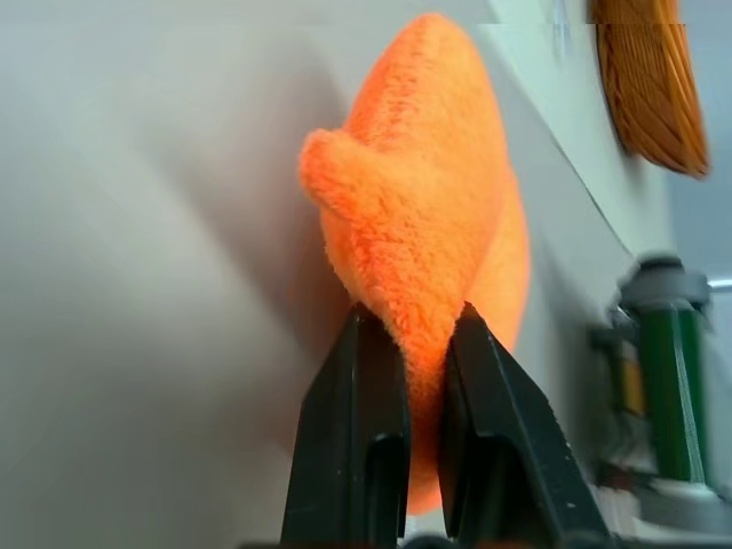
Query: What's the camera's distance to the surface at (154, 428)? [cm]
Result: I'd estimate 8.2 centimeters.
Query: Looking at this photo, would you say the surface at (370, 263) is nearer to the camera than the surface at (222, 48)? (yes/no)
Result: Yes
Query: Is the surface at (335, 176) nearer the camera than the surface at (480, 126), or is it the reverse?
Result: It looks like the surface at (335, 176) is nearer.
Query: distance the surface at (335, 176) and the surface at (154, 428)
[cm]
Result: It's about 5.7 centimeters.
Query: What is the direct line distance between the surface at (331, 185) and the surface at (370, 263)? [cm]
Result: Roughly 1.3 centimeters in a straight line.
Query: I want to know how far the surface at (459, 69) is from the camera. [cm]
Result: Looks like 8.8 centimeters.
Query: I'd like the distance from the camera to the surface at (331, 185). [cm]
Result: Close to 6.5 centimeters.
